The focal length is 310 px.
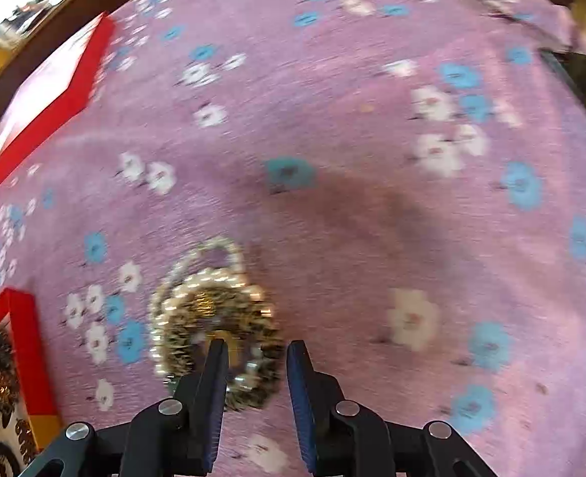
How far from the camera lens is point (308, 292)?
141 millimetres

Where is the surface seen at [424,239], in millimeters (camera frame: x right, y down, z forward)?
(62, -1, 135)

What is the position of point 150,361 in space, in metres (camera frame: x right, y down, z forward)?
(-0.079, 0.068, 0.149)

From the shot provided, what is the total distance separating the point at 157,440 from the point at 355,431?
4.9 cm

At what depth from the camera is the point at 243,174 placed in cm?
17.1

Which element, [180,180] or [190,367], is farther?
[180,180]

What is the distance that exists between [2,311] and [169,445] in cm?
26.7

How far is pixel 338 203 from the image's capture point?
0.490 feet

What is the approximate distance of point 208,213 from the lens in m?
0.170

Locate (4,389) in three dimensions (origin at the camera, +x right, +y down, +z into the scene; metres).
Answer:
(-0.235, 0.120, 0.144)

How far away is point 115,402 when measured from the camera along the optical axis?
0.145m

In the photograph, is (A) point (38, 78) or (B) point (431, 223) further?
(A) point (38, 78)

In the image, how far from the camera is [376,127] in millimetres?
161

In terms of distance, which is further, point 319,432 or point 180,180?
point 180,180

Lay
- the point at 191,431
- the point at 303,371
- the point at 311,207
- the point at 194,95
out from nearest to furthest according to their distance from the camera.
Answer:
1. the point at 191,431
2. the point at 303,371
3. the point at 311,207
4. the point at 194,95

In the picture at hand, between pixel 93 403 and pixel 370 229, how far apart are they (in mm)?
198

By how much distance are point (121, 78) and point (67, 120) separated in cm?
8.6

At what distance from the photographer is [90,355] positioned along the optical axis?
0.526 ft

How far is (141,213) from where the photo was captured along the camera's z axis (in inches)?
7.27

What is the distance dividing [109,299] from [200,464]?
0.151 metres

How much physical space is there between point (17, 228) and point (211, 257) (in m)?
0.271

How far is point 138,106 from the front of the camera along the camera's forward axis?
0.229m

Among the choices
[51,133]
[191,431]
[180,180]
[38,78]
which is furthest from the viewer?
[38,78]
